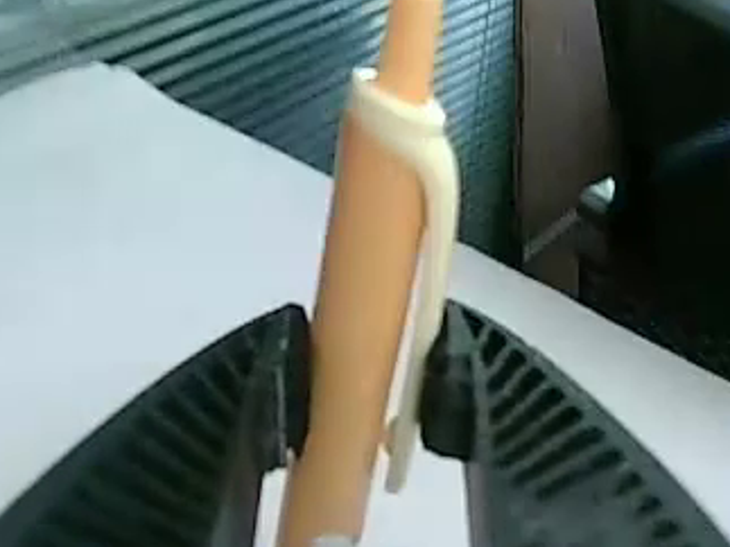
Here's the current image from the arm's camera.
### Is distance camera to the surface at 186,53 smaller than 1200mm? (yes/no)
yes

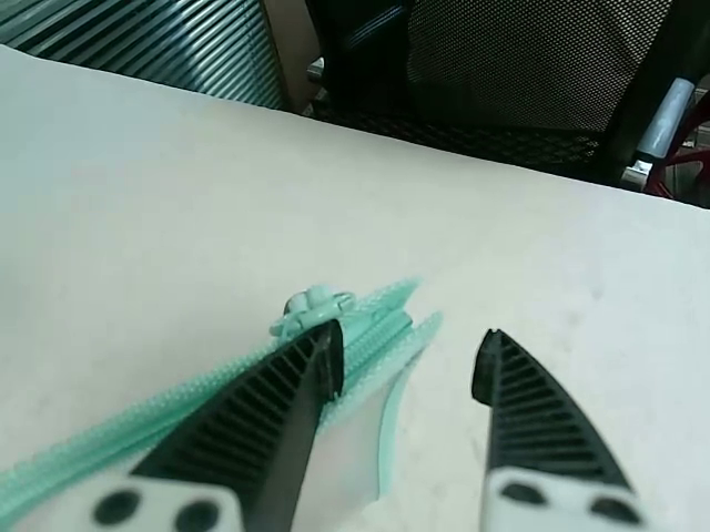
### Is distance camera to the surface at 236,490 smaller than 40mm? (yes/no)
no

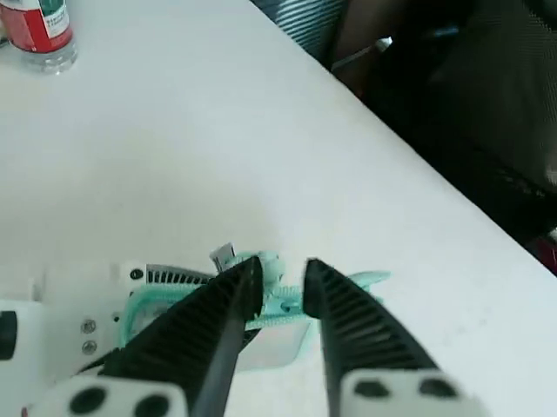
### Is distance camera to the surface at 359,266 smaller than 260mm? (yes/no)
no

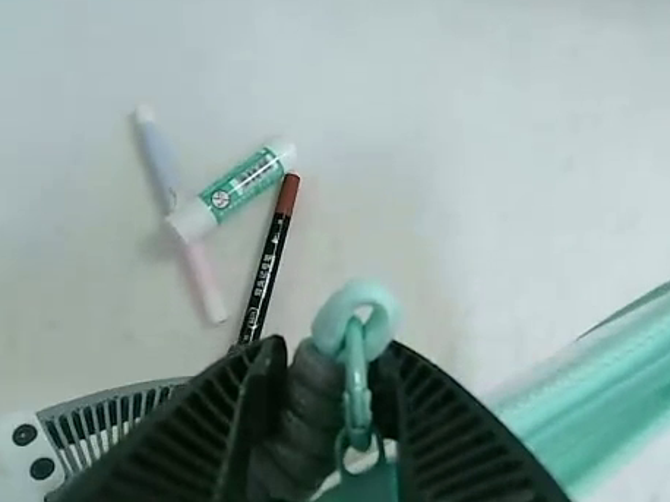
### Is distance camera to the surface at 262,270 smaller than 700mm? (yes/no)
yes

